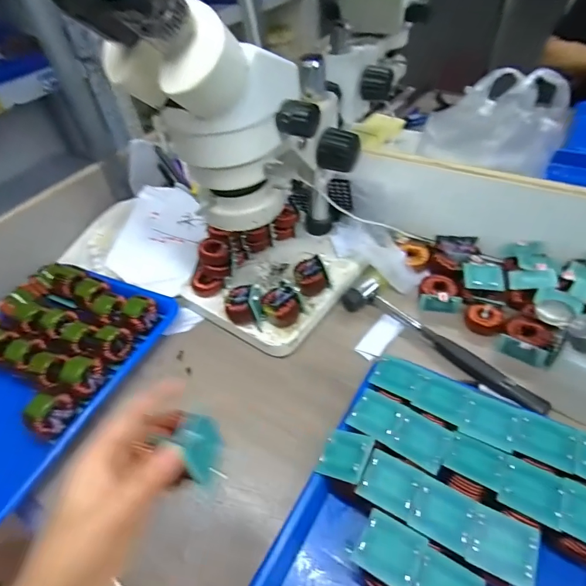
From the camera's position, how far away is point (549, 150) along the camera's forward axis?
2.015ft

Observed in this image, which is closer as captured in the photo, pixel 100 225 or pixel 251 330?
pixel 251 330

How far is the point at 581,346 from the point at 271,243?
416 mm

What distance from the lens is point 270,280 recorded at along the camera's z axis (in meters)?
0.58

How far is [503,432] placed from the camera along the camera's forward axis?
370 mm

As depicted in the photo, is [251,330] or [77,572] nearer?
[77,572]

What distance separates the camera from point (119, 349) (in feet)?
1.69

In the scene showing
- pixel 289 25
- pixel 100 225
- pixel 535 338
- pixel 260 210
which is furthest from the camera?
pixel 289 25

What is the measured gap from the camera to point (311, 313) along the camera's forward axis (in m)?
0.53

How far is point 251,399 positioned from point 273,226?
10.47 inches

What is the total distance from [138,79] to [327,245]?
1.180 ft

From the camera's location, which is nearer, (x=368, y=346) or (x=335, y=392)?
(x=335, y=392)

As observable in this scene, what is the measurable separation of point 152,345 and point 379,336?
296 mm

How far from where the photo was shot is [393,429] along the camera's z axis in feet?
1.24

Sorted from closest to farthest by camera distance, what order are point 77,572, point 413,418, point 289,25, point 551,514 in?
point 77,572 → point 551,514 → point 413,418 → point 289,25

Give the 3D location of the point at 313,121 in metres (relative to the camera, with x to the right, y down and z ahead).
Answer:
(0.019, -0.163, 0.379)

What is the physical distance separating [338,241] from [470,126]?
25.4cm

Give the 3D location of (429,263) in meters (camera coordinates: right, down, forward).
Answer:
(0.201, -0.043, 0.589)

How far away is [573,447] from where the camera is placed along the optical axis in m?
0.35

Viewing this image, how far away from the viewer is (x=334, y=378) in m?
0.47

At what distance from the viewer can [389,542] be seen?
315 mm

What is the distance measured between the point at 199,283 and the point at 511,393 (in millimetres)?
408

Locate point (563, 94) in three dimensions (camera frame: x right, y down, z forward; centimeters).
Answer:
(40.3, -29.6, 59.6)
